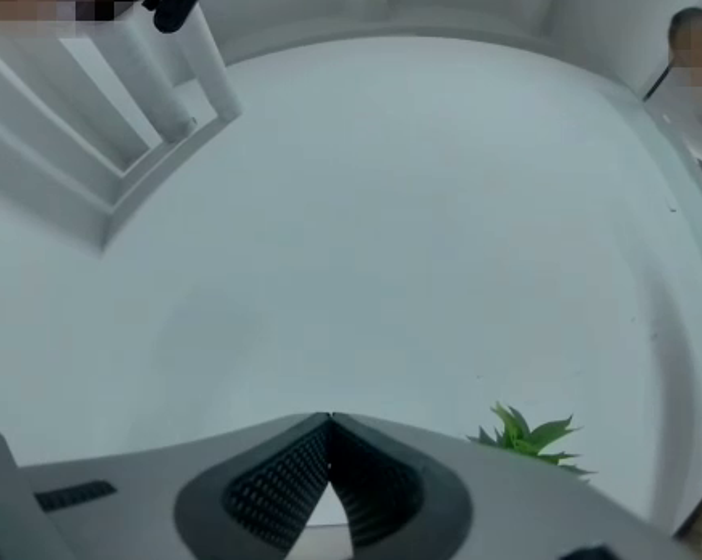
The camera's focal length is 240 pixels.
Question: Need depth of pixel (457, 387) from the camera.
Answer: Roughly 17.1 inches.

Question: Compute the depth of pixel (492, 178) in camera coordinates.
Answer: Roughly 23.1 inches.

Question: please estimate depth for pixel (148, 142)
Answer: Roughly 25.4 inches.

